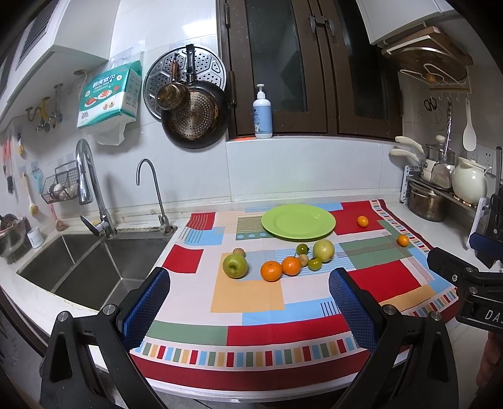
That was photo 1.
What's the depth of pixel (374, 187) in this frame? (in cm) 65.0 centimeters.
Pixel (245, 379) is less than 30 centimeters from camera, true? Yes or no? Yes.
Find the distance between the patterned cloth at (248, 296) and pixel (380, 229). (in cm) 43.6 centimeters.
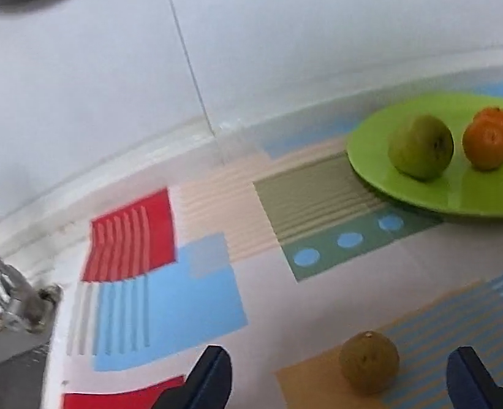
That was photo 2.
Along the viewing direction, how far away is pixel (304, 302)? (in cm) 21.0 centimeters.
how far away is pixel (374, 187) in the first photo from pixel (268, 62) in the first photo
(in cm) 62.8 centimeters.
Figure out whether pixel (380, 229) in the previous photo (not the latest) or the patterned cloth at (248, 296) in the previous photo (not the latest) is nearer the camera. The patterned cloth at (248, 296) in the previous photo (not the latest).
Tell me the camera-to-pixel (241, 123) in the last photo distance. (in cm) 36.2 centimeters.
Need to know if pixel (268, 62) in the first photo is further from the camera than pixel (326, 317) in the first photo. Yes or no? Yes.
